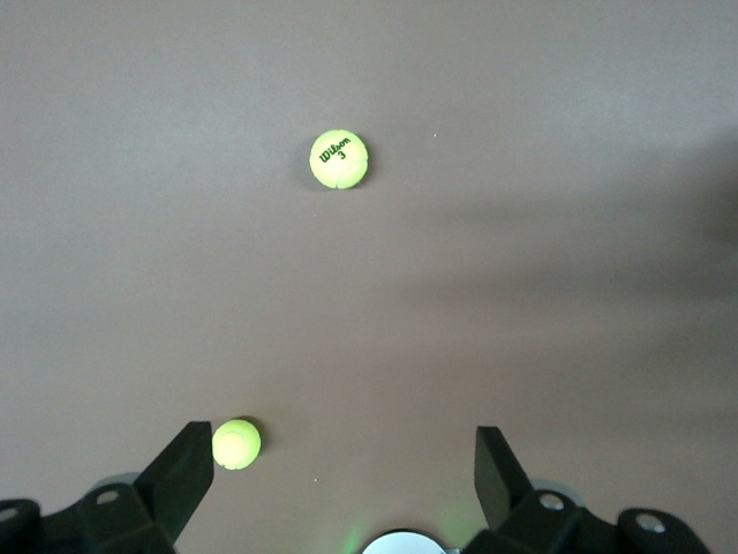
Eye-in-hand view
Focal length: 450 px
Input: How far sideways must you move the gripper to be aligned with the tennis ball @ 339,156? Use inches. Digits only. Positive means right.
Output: -1.1
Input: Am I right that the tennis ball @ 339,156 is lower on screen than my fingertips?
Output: no
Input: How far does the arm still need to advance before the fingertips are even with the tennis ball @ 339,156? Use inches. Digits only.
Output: 14.2
